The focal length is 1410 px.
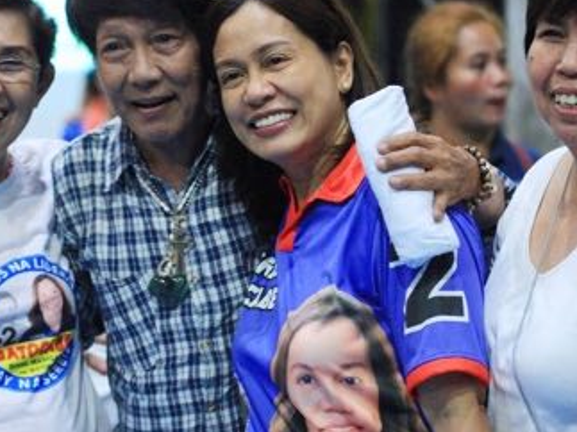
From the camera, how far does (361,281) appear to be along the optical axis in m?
2.33

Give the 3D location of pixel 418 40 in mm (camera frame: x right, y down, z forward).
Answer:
(446, -603, 4862)

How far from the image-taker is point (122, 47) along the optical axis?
2.72 meters

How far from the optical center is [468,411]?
2239mm

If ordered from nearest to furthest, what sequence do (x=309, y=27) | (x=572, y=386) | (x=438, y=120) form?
(x=572, y=386), (x=309, y=27), (x=438, y=120)

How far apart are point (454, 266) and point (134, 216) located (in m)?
0.70

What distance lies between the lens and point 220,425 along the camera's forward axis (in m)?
2.60

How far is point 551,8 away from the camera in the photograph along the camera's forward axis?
7.40 feet

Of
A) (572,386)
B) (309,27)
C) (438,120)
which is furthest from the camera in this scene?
(438,120)

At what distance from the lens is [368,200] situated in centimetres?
239

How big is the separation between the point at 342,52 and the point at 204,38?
279mm

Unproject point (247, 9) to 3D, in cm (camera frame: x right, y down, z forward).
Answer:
(-7, -37, 253)

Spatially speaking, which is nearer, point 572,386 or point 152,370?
point 572,386

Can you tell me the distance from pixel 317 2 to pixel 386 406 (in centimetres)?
75

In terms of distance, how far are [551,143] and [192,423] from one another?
2.65m

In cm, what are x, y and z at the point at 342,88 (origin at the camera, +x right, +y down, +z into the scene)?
(10, -23, 256)

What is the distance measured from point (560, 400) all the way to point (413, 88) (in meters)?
2.87

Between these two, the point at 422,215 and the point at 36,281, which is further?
the point at 36,281

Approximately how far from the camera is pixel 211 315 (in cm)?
261

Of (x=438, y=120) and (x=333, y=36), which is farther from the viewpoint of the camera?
(x=438, y=120)

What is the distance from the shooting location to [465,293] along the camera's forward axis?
7.53ft

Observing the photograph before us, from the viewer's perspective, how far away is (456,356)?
223 centimetres

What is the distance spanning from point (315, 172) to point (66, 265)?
0.54 meters
